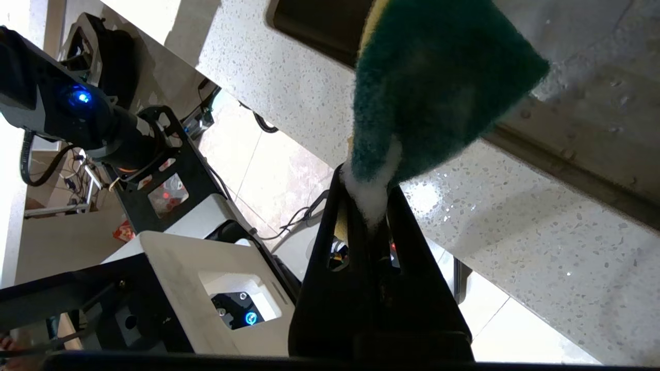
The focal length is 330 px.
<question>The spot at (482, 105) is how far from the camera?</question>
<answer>Maybe 95 millimeters.</answer>
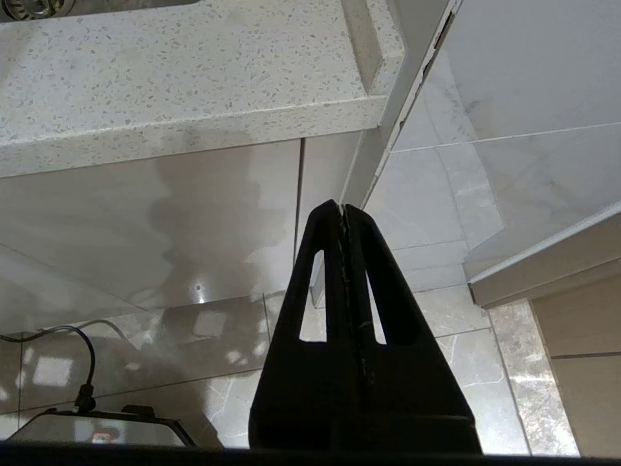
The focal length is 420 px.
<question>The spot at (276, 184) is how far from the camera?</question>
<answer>Maybe 424 millimeters.</answer>
